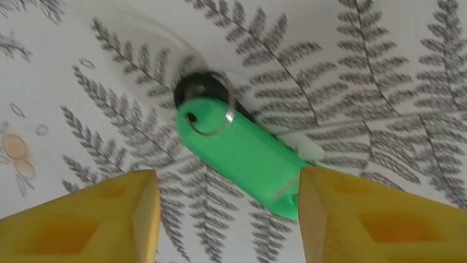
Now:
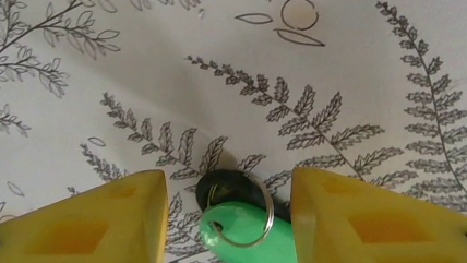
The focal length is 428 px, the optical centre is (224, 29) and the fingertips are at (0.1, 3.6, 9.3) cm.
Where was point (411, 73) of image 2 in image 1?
out of view
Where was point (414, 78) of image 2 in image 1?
[343, 0]
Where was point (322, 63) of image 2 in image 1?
out of view
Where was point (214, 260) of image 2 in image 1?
[183, 170]
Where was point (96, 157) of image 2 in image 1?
[85, 78]
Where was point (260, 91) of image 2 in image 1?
[221, 14]
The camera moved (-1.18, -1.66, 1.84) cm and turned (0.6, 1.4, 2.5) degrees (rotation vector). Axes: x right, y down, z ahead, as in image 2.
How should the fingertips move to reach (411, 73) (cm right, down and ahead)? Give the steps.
In image 1: out of view, so can't triangulate
Estimated depth: about 8.3 cm
Right of the camera = (x - centre x) * depth / focal length = (411 - 224) * 8.3 / 428 = 3.6 cm
Down from the camera = (y - centre y) * depth / focal length = (73 - 29) * 8.3 / 428 = 0.9 cm
From the fingertips = (right, down, depth) - fingertips = (3.6, 0.9, 8.3) - (0.1, 3.6, 9.3) = (3.5, -2.7, -1.0) cm
Would closing now pinch that exact spot? no
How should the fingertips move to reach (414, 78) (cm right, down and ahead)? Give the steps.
In image 1: (343, 0)
Lens distortion: small
Corrected for the turn = (343, 0) rotated by (-0.6, -1.4, -2.5) degrees = (330, 0)
Parallax in x = 330 - 414 = -84 px
Pixels from centre = 330 - 224 = 106 px
Depth = (focal length * move right - pixels from centre * move ahead) / parallax = (428 * (-1.18) - 106 * 1.84) / (-84) = (-505.04 - 195.04) / (-84) = -700.08 / (-84) = 8.3 cm
Right of the camera = (x - centre x) * depth / focal length = (414 - 224) * 8.3 / 428 = 3.7 cm
Down from the camera = (y - centre y) * depth / focal length = (78 - 29) * 8.3 / 428 = 1.0 cm
From the fingertips = (right, down, depth) - fingertips = (3.7, 1.0, 8.3) - (0.1, 3.6, 9.3) = (3.6, -2.6, -1.0) cm
Would closing now pinch that exact spot? no
